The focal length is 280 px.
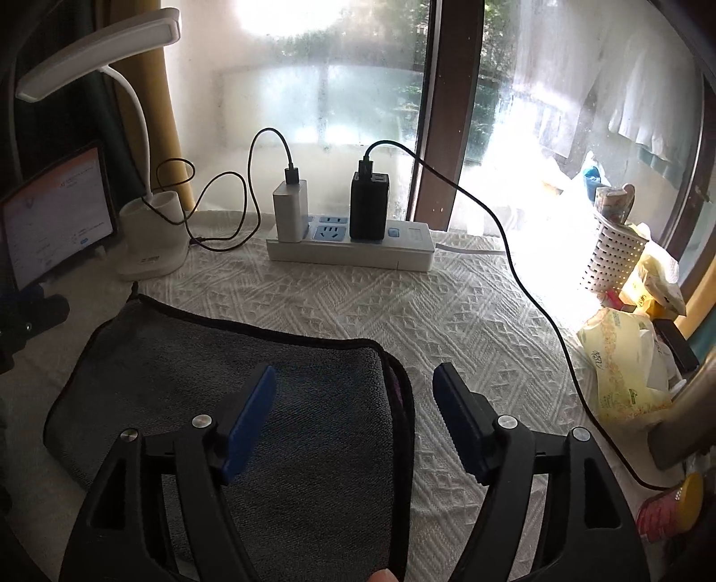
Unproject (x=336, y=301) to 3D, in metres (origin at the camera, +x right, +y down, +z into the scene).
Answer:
(-0.018, 0.008, 0.260)

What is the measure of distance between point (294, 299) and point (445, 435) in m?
0.179

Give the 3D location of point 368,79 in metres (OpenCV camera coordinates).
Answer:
(0.022, -0.343, 0.344)

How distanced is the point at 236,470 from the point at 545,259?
42.9 cm

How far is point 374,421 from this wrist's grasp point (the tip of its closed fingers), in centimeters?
5.4

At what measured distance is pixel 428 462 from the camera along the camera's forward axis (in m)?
0.151

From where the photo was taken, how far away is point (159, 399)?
157 millimetres

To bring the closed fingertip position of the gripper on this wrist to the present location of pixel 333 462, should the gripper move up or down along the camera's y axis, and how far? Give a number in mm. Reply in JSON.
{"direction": "down", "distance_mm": 65}

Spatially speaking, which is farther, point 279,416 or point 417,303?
point 417,303

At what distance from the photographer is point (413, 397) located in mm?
186

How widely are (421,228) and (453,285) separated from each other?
3.38 inches

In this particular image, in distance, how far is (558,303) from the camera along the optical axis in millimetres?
268

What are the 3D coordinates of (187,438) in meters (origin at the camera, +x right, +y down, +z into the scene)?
(-0.049, 0.043, 0.061)

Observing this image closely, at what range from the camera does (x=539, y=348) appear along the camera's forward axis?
0.719 ft

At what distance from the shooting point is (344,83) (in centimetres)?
35.2

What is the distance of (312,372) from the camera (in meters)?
0.193

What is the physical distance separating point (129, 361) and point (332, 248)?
23.3 cm

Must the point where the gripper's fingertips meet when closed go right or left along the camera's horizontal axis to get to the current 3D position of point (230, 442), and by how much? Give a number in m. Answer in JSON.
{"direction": "left", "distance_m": 0.037}

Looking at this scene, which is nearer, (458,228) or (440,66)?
(440,66)

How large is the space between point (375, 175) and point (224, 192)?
319 millimetres

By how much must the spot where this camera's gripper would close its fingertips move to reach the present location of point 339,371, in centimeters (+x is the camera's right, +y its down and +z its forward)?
(-1.3, 2.1, 6.4)

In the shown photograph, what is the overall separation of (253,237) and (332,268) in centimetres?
12.2

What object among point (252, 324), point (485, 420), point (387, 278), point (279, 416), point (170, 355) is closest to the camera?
point (485, 420)

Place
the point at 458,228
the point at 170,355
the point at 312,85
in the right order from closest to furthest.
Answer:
the point at 170,355
the point at 312,85
the point at 458,228

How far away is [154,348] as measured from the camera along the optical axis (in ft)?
0.615

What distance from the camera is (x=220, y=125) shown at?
395 mm
